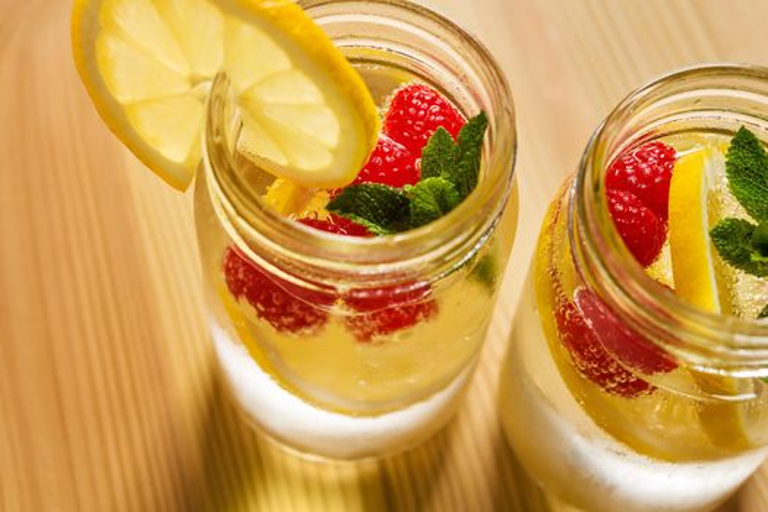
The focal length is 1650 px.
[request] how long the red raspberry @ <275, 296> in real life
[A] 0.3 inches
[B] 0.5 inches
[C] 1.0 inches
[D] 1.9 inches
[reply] C
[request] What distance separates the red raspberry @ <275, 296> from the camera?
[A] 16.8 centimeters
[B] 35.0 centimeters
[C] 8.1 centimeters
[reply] B
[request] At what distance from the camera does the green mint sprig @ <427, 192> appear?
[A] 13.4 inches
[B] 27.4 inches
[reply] A
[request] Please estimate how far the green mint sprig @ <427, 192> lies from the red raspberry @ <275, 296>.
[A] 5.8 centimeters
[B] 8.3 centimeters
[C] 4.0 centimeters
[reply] C
